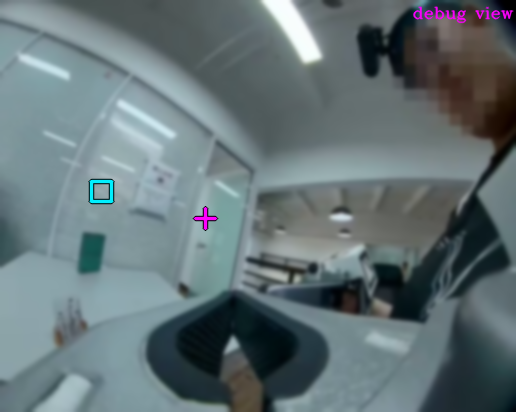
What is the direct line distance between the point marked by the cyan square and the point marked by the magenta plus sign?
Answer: 1.09 m
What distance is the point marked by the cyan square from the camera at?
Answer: 0.77 m
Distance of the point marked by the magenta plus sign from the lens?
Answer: 1.68 m
